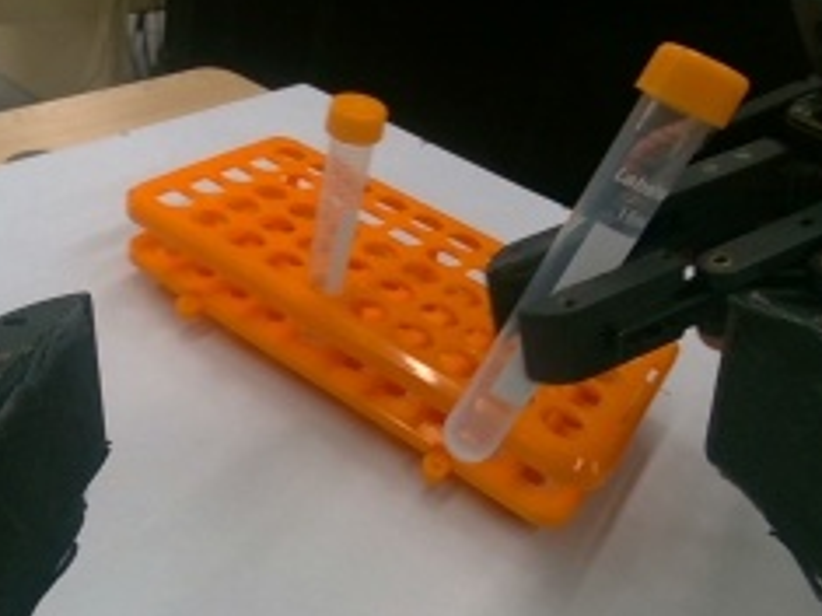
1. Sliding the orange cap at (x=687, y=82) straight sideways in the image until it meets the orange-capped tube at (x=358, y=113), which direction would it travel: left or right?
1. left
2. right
1
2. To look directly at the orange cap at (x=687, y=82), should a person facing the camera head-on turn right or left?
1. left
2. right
1
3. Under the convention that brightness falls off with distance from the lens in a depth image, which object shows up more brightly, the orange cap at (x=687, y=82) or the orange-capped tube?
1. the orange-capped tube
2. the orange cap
2
